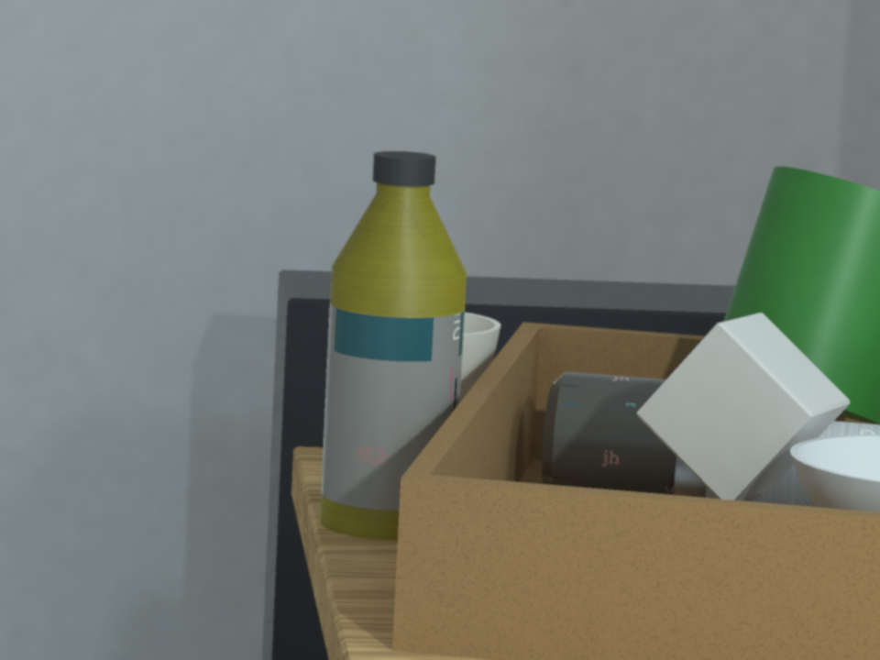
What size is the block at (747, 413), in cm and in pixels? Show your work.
Physical span ≈ 6.7 cm
Edge pixels: (689, 355), (791, 457)
Span in the image = sqrt((791 - 689)^2 + (457 - 355)^2) = 144 px
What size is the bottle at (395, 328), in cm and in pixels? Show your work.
Physical span ≈ 18.7 cm
Edge pixels: (386, 540), (404, 151)
Span in the image = sqrt((404 - 386)^2 + (540 - 151)^2) = 389 px
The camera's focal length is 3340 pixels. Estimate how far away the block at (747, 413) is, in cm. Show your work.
Depth = focal length * physical span / span in the image = 3340 * 6.7 / 144 = 155.4 cm
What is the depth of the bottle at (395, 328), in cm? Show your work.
Depth = focal length * physical span / span in the image = 3340 * 18.7 / 389 = 160.6 cm
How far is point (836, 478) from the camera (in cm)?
144.5
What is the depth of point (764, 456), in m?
1.51
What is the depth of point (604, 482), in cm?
166.7
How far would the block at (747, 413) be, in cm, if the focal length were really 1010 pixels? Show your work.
Depth = focal length * physical span / span in the image = 1010 * 6.7 / 144 = 47.0 cm
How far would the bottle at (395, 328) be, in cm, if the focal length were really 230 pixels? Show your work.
Depth = focal length * physical span / span in the image = 230 * 18.7 / 389 = 11.1 cm
